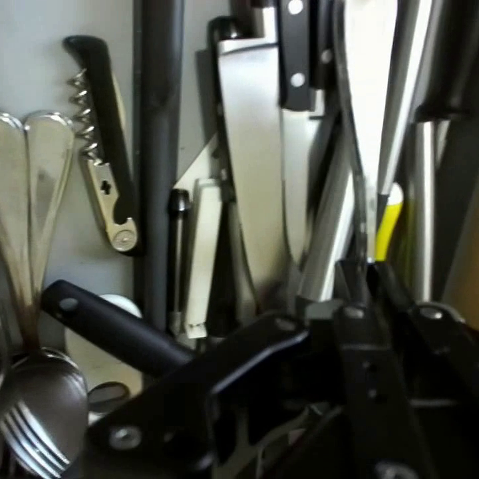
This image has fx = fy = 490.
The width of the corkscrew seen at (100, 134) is 2.5 centimetres.
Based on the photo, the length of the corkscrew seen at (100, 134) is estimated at 12.0 centimetres.
